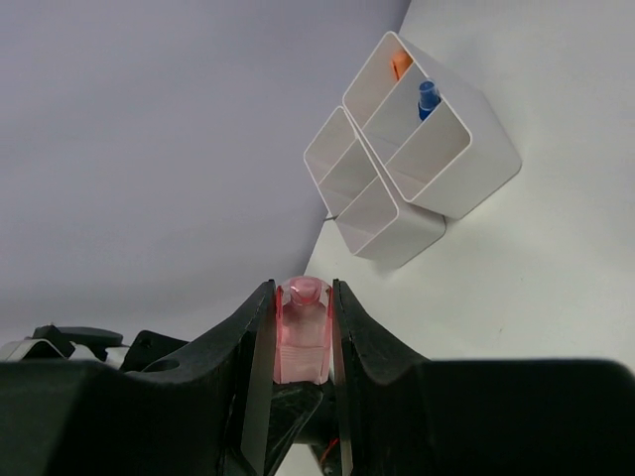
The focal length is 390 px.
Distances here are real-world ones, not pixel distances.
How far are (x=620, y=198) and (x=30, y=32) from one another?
2.299 ft

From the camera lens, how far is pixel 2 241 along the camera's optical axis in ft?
1.910

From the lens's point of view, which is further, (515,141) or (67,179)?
(67,179)

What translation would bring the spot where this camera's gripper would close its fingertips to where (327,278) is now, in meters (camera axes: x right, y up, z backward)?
(0.019, -0.043, -0.506)

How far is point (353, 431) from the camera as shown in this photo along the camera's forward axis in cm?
7.0

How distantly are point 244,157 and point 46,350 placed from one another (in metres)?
0.506

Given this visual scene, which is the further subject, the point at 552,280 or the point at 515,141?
the point at 515,141

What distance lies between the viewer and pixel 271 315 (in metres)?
0.123

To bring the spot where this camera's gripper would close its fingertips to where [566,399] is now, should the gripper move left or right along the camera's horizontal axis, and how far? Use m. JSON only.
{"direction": "right", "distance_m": 0.026}

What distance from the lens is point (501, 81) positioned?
42.7cm

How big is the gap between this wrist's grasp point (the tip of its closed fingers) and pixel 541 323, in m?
0.254

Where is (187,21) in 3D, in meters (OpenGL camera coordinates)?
(-0.199, 0.330, -0.583)

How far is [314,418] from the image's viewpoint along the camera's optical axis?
1.624 ft

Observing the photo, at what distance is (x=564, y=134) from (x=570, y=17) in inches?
4.95

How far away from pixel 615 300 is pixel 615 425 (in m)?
0.307

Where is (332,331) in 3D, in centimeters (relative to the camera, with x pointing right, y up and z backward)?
(0.5, -3.2, -13.6)

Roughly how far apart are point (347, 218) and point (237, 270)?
0.328 meters

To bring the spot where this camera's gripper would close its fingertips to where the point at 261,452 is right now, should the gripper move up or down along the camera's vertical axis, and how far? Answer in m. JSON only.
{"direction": "down", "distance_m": 0.037}

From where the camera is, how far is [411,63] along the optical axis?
1.326 feet

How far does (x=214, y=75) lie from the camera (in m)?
0.619

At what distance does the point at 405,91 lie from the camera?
15.95 inches

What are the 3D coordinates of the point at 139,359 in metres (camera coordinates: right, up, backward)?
(-0.105, -0.069, -0.228)

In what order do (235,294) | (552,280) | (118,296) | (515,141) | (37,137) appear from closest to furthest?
(552,280) < (515,141) < (37,137) < (118,296) < (235,294)

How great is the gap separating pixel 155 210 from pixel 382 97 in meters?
0.416

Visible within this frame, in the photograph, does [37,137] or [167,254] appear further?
[167,254]

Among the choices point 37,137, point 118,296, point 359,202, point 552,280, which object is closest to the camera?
point 552,280

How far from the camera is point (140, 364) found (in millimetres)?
227
